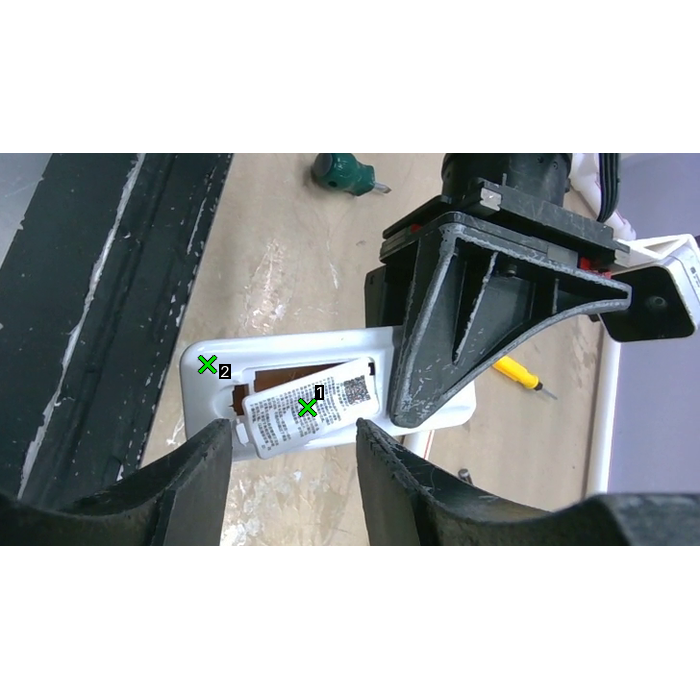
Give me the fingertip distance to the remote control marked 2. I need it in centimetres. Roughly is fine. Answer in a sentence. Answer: Distance is 4 cm.
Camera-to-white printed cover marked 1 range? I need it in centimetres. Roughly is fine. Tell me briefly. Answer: Approximately 16 cm.
